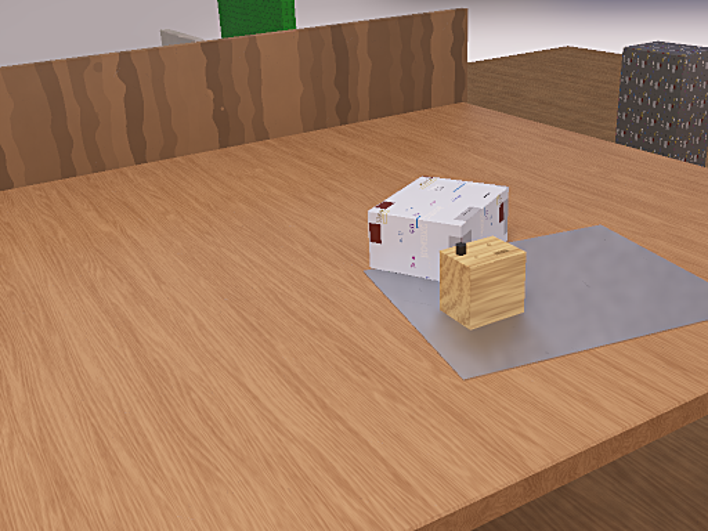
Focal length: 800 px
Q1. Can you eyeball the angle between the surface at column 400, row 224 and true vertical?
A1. 1°.

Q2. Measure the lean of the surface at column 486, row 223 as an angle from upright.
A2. 0°.

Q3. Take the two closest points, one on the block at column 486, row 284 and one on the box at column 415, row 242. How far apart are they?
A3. 3 centimeters.

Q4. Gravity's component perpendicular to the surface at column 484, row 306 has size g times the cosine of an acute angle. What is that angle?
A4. 90°.

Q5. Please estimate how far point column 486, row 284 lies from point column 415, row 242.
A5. 13 centimeters.

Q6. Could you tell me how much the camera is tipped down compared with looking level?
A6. 24°.

